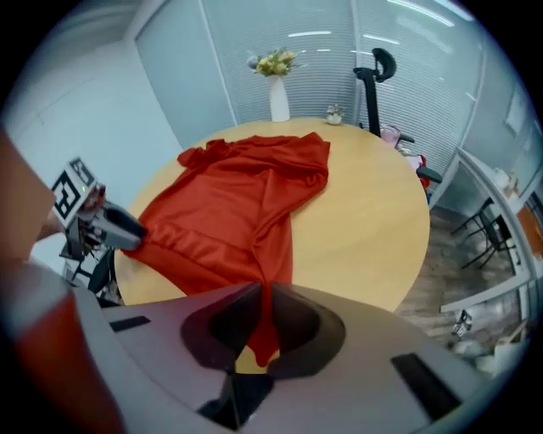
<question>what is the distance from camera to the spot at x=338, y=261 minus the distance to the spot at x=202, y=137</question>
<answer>I'd say -121 cm.</answer>
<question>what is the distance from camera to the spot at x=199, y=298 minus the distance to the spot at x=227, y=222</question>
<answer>I'd say -11 cm.</answer>
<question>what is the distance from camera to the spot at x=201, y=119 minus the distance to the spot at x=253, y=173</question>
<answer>I'd say 87 cm.</answer>
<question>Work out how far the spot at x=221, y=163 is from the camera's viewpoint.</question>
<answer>Roughly 29 cm from the viewpoint.</answer>
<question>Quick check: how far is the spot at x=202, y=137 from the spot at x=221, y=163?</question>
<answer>About 154 cm, straight-line.</answer>
